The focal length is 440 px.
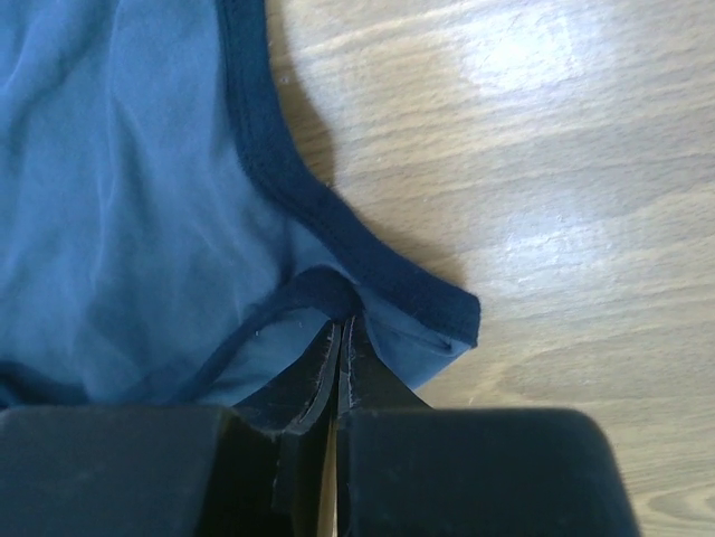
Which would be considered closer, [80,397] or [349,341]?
[349,341]

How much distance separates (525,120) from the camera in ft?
0.435

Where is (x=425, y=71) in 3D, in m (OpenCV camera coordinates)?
(0.020, -0.060, 0.131)

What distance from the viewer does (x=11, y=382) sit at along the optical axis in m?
0.193

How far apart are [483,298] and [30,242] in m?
0.170

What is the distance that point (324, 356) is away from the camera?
107 mm

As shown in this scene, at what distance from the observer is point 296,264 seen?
16.1 centimetres

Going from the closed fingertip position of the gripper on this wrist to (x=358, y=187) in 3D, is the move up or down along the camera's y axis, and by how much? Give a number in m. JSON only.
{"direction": "up", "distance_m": 0.047}

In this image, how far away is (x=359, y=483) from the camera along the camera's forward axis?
1.19 inches

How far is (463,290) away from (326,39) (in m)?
0.091

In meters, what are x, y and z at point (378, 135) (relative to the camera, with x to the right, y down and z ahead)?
(0.006, -0.043, 0.139)

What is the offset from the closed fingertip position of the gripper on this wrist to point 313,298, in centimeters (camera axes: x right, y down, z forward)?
(-1.1, -1.0, 0.8)

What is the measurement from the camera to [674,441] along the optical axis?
168 mm

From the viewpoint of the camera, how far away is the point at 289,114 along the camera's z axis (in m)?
0.140

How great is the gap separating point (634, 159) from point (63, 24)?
0.178m

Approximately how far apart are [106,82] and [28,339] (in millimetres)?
115

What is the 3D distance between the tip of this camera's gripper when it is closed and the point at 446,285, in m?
0.038

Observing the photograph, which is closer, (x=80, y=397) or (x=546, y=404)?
(x=546, y=404)

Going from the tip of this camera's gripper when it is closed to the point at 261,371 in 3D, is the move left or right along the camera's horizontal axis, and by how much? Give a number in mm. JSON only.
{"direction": "left", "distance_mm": 34}

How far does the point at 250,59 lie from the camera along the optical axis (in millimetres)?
131

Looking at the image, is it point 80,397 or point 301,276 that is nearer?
point 301,276

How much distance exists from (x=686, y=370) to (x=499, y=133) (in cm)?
11.0

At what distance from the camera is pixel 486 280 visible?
152 millimetres

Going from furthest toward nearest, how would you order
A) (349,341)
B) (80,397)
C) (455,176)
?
1. (80,397)
2. (455,176)
3. (349,341)

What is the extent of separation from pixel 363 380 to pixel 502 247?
7.9 centimetres

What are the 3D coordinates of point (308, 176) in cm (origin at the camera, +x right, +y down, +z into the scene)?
(-1.7, -3.1, 14.6)

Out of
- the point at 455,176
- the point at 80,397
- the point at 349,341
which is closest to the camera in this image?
the point at 349,341
